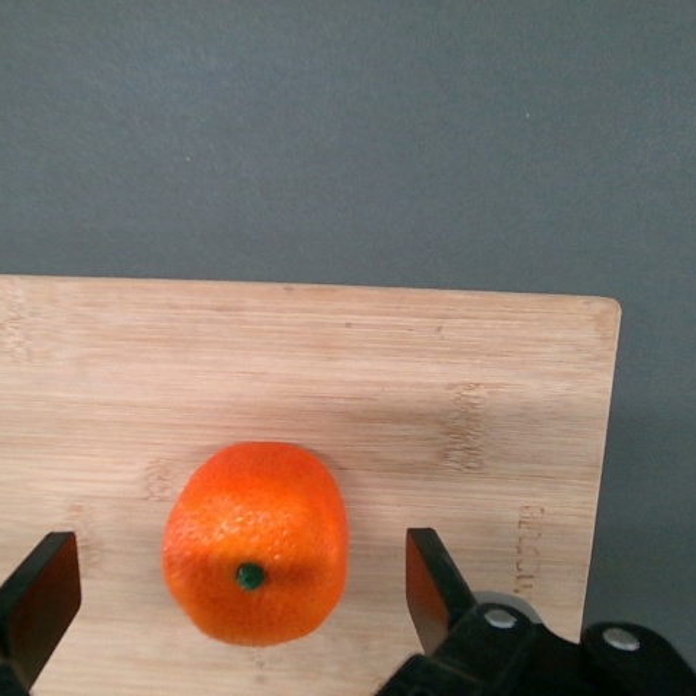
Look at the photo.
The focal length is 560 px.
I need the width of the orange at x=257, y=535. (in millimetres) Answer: Approx. 62 millimetres
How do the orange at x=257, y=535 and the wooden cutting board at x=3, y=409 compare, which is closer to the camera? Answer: The orange
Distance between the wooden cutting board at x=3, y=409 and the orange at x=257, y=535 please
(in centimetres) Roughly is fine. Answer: Approx. 13 centimetres
